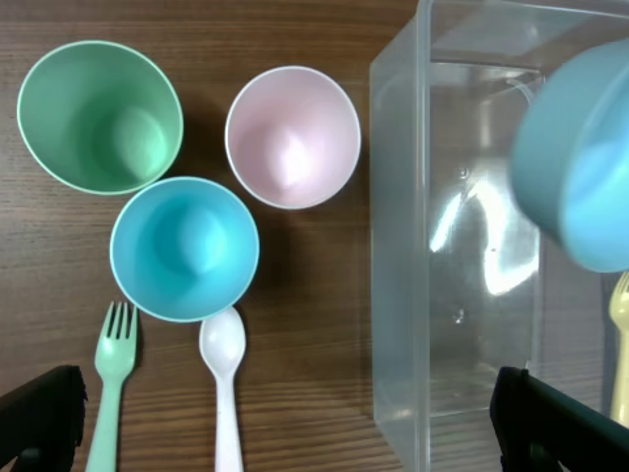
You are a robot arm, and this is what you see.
Operator: Which one is more distant from the lens: the surface at (37, 405) or the surface at (612, 143)?
Robot: The surface at (612, 143).
Operator: Depth comparison between the surface at (165, 304) and the surface at (575, 314): which is farther?
Robot: The surface at (575, 314).
Operator: Tell me the distance from the viewpoint to the surface at (535, 283).
Robot: 0.383 meters.
Operator: How far is the surface at (575, 314) located from the surface at (37, 405)?
Robot: 0.433 meters.
Operator: 0.11 meters: is the surface at (596, 235) farther than that from the camera?
Robot: Yep.
Operator: Checking: how far is the surface at (298, 85) from my camera right now?
Robot: 0.247 meters.
